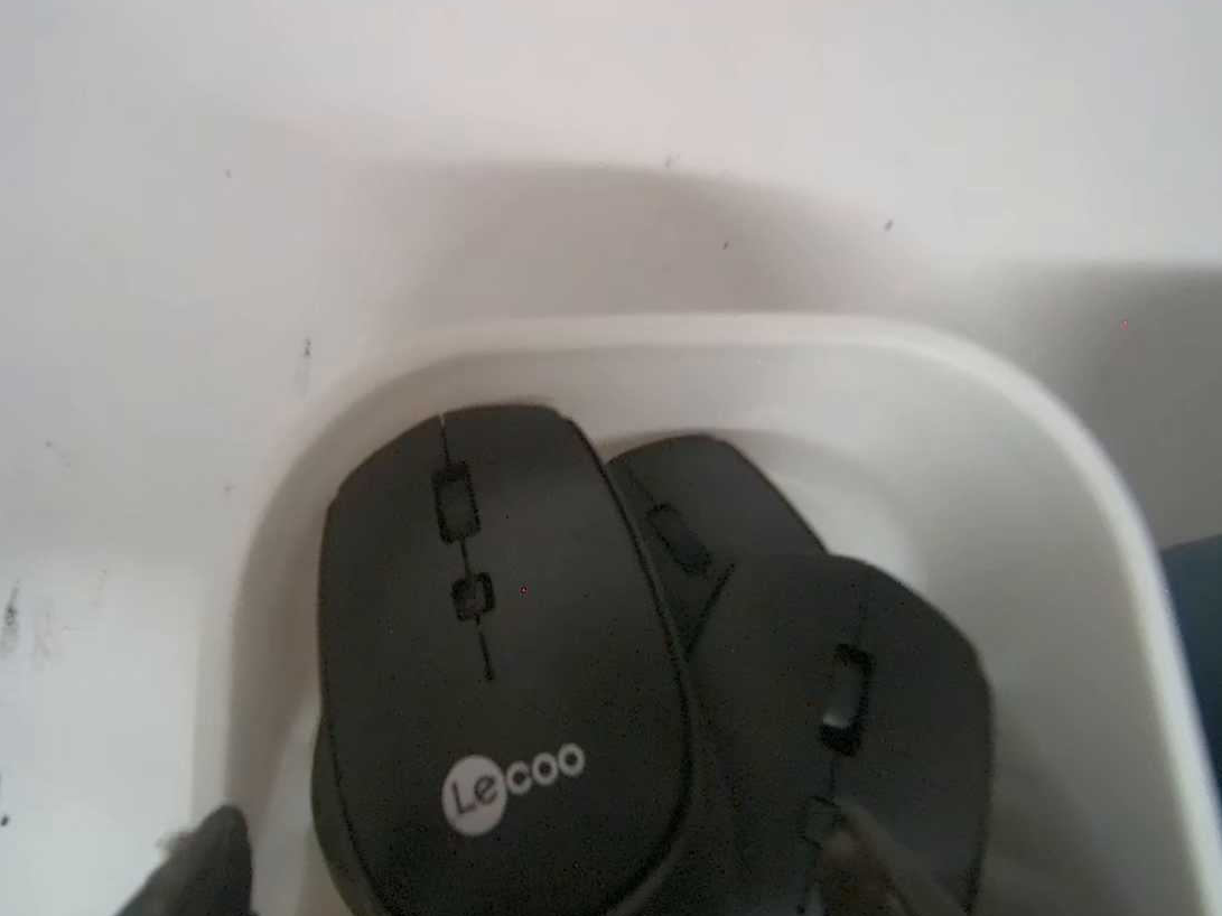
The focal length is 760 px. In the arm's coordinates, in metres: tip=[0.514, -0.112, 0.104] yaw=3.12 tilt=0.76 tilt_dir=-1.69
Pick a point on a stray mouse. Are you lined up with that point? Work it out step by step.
Stray mouse: pixel (705, 505)
Where the gripper would land if it went straight down: (525, 825)
Offset right in the picture ~ 0.044 m
Offset up in the picture ~ 0.051 m
Picture right, in the arm's axes = (cos(yaw), sin(yaw)) = (cos(3.12), sin(3.12)) = (-1.000, 0.022)
Picture up, in the arm's axes = (-sin(yaw), cos(yaw)) = (-0.022, -1.000)
Move = offset right * picture right + offset up * picture up = 0.044 * (-1.000, 0.022) + 0.051 * (-0.022, -1.000) = (-0.045, -0.050) m
Target = tip + move = (0.514, -0.112) + (-0.045, -0.050) = (0.469, -0.162) m
Distance to move = sqrt((-0.045)**2 + (-0.050)**2) = 0.067 m
Lined up (within 0.02 m)? 0.067 >= 0.02, so no
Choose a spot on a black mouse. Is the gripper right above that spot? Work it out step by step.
Black mouse: pixel (518, 785)
Where the gripper would land if it went straight down: (525, 825)
Offset right in the picture ~ -0.001 m
Offset up in the picture ~ 0.005 m
Picture right, in the arm's axes = (cos(yaw), sin(yaw)) = (cos(3.12), sin(3.12)) = (-1.000, 0.022)
Picture up, in the arm's axes = (-sin(yaw), cos(yaw)) = (-0.022, -1.000)
Move = offset right * picture right + offset up * picture up = -0.001 * (-1.000, 0.022) + 0.005 * (-0.022, -1.000) = (0.001, -0.005) m
Target = tip + move = (0.514, -0.112) + (0.001, -0.005) = (0.515, -0.117) m
Distance to move = sqrt(0.001**2 + (-0.005)**2) = 0.005 m
Lined up (within 0.02 m)? 0.005 < 0.02, so yes
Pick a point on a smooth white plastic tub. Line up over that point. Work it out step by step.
Smooth white plastic tub: pixel (943, 473)
Where the gripper would land if it went straight down: (525, 825)
Offset right in the picture ~ 0.087 m
Offset up in the picture ~ 0.054 m
Picture right, in the arm's axes = (cos(yaw), sin(yaw)) = (cos(3.12), sin(3.12)) = (-1.000, 0.022)
Picture up, in the arm's axes = (-sin(yaw), cos(yaw)) = (-0.022, -1.000)
Move = offset right * picture right + offset up * picture up = 0.087 * (-1.000, 0.022) + 0.054 * (-0.022, -1.000) = (-0.088, -0.052) m
Target = tip + move = (0.514, -0.112) + (-0.088, -0.052) = (0.426, -0.164) m
Distance to move = sqrt((-0.088)**2 + (-0.052)**2) = 0.102 m
Already lined up (within 0.02 m)? 0.102 >= 0.02, so no
